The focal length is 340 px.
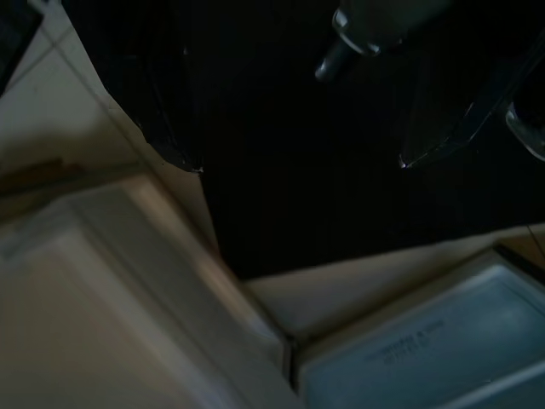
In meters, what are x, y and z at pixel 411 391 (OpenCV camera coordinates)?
(0.215, 0.279, 0.517)

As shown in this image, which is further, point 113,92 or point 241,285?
point 241,285

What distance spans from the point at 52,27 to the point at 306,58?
1.595 feet

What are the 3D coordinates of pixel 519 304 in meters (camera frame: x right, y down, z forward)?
(0.399, 0.151, 0.538)

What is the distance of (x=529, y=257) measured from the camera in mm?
671

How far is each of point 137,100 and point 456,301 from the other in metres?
0.68

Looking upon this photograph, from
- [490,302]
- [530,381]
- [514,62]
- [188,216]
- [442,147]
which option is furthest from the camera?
[188,216]

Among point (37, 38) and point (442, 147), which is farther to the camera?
point (37, 38)

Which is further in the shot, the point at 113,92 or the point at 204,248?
the point at 204,248

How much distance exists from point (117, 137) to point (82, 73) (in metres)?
0.14

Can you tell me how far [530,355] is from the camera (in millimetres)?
459

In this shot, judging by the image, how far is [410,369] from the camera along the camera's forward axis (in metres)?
0.56

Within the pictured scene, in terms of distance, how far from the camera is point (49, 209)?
0.33m

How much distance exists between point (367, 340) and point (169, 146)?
673 millimetres

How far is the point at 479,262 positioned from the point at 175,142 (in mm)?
718

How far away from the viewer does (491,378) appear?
462mm

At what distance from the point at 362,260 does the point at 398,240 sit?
8.3 cm

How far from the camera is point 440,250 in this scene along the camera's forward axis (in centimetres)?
68.6

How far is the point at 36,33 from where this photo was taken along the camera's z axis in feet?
2.08

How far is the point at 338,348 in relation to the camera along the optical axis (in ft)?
2.27

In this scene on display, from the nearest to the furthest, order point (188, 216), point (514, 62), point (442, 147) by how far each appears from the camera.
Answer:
point (514, 62) → point (442, 147) → point (188, 216)

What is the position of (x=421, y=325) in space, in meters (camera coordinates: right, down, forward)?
(0.275, 0.211, 0.621)

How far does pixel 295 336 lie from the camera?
78.0 cm
